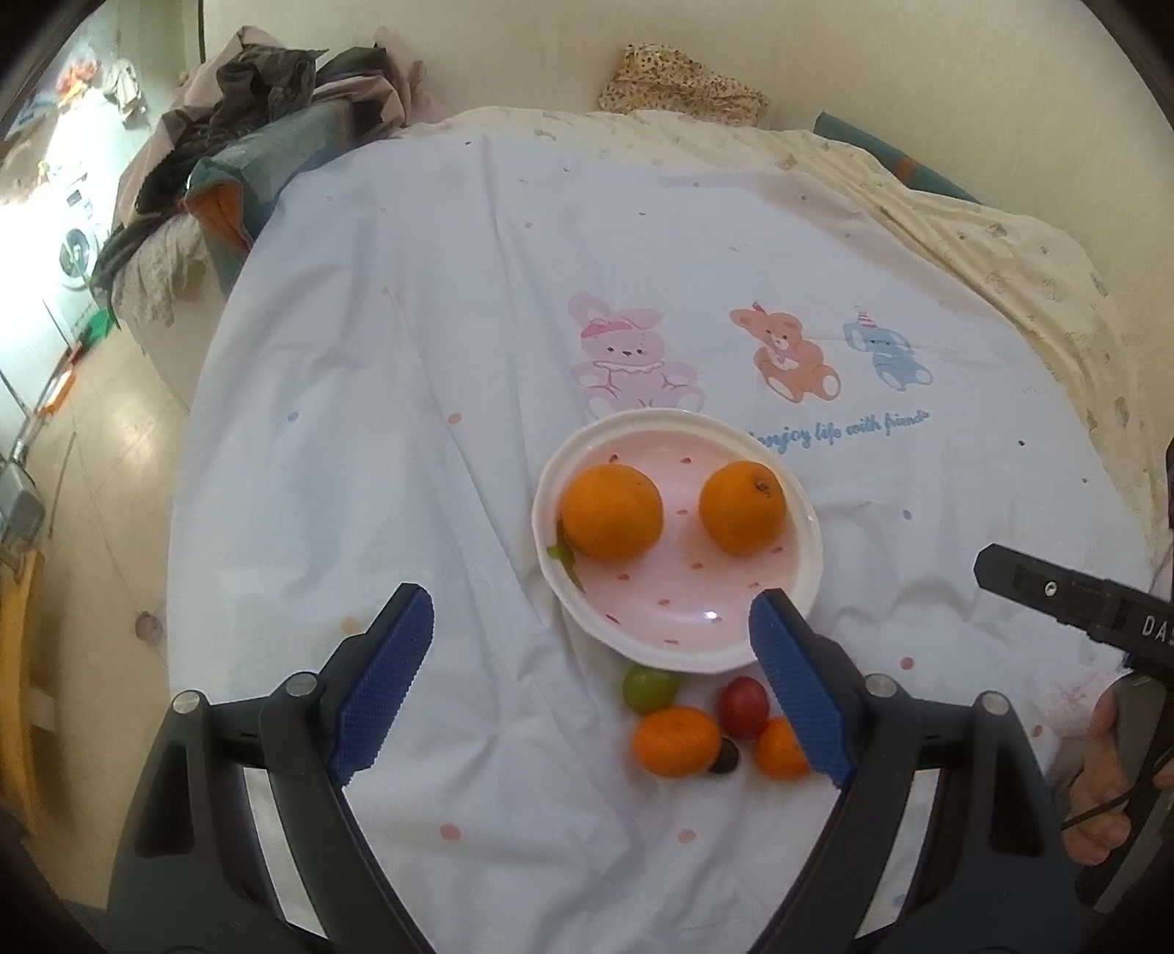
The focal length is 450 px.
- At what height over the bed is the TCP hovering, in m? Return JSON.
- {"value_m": 0.128}
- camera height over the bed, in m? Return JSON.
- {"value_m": 0.255}
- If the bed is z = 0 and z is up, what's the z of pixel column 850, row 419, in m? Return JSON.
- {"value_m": 0.000}
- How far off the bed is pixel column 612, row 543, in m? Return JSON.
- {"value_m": 0.020}
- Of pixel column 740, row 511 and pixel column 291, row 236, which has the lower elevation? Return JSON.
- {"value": "pixel column 740, row 511"}
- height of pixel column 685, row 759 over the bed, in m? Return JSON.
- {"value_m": 0.024}
